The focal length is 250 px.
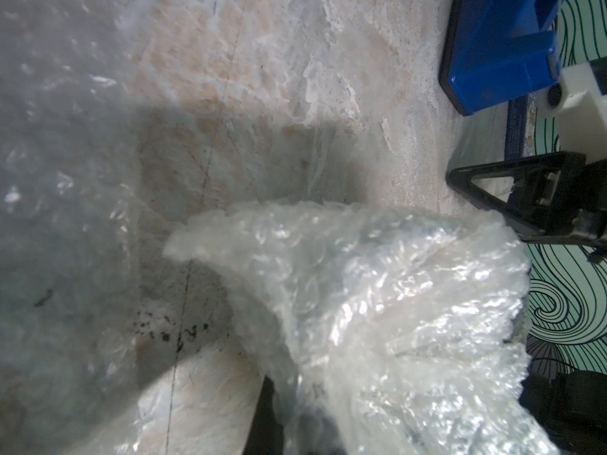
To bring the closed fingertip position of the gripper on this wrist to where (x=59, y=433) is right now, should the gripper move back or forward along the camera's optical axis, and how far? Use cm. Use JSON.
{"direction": "back", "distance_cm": 1.8}

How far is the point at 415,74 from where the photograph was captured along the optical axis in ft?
0.659

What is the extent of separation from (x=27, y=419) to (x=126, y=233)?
0.192 ft

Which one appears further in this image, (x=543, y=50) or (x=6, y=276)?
(x=543, y=50)

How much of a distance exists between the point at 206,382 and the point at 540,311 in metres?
0.810

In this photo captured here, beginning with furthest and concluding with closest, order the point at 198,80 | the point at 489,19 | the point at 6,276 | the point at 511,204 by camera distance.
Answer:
the point at 511,204 > the point at 489,19 > the point at 198,80 > the point at 6,276

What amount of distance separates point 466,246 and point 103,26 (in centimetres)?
15.0

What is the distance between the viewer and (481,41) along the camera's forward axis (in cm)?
20.9

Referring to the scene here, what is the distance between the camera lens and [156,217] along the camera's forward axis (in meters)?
0.091

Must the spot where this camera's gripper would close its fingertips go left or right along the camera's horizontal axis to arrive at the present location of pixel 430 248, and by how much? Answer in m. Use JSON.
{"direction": "right", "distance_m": 0.054}

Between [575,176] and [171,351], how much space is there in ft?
1.029

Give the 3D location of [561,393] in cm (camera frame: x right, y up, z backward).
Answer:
(33.2, -20.1, -34.4)

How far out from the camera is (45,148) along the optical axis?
70 mm

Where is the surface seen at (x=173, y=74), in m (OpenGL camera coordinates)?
(-0.047, 0.052, -0.091)

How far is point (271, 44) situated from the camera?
0.117 meters

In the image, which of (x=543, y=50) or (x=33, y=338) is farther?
(x=543, y=50)

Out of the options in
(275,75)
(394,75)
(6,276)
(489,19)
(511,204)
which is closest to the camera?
(6,276)

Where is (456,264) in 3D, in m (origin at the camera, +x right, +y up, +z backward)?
(0.062, -0.014, -0.108)

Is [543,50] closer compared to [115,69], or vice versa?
[115,69]

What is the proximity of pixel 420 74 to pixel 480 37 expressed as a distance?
5.5cm

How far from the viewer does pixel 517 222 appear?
0.238 m

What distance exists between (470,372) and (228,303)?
109 mm

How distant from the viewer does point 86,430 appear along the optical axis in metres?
0.082

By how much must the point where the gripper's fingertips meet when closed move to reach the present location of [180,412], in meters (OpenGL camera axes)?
(-0.046, -0.021, -0.008)

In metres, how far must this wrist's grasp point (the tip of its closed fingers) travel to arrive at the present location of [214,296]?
0.043

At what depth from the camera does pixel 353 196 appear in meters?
0.165

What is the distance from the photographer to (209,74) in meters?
0.099
